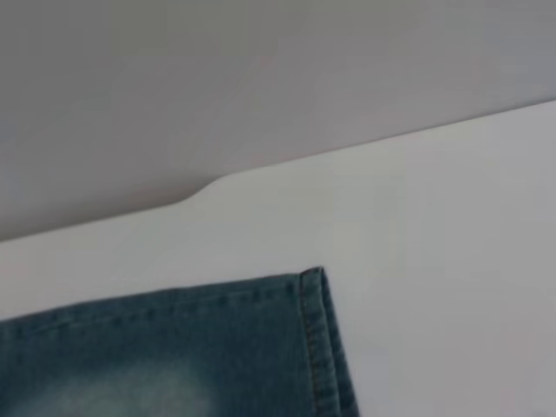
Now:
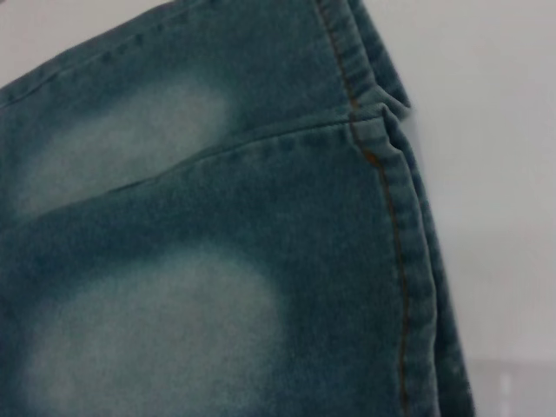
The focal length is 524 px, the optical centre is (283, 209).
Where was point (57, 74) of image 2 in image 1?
[69, 323]
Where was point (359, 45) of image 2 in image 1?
[334, 389]
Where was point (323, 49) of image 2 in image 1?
[304, 380]
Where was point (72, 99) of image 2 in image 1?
[75, 352]
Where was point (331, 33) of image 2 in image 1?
[313, 368]
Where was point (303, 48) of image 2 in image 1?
[288, 373]
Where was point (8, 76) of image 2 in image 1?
[23, 308]
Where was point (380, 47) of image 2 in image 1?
[352, 396]
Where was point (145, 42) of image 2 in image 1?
[155, 318]
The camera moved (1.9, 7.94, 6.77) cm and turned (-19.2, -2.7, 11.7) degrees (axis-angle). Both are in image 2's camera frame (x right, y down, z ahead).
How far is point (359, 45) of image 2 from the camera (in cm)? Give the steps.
In image 1: (334, 389)
Lens distortion: small
Corrected for the turn = (334, 389) rotated by (19.2, 2.7, -11.7) degrees = (372, 193)
Disparity in y = 193 - 45 = 148 px
Pixels from centre = 193 - 209 = -16 px
Depth = (focal length × move down - pixels from centre × move ahead) / disparity = (524 × 7.94 - (-16) × 6.77) / 148 = (4160.56 - (-108.32)) / 148 = 4268.88 / 148 = 28.8 cm
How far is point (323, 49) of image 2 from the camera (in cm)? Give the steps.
In image 1: (304, 380)
Lens distortion: small
Corrected for the turn = (304, 380) rotated by (19.2, 2.7, -11.7) degrees = (343, 190)
Disparity in y = 190 - 49 = 141 px
Pixels from centre = 190 - 209 = -19 px
Depth = (focal length × move down - pixels from centre × move ahead) / disparity = (524 × 7.94 - (-19) × 6.77) / 141 = (4160.56 - (-128.63)) / 141 = 4289.19 / 141 = 30.4 cm
